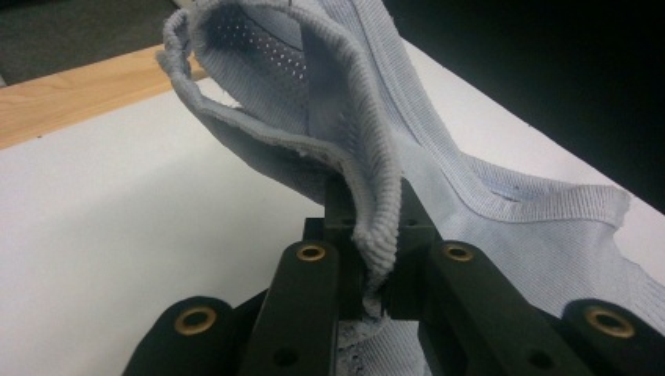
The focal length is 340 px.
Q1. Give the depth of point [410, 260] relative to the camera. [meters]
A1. Judging by eye, point [410, 260] is 0.083 m from the camera.

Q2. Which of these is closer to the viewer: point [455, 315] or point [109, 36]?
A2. Between point [455, 315] and point [109, 36], the one closer to the camera is point [455, 315].

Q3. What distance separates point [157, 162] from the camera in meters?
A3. The camera sees point [157, 162] at a depth of 0.268 m.

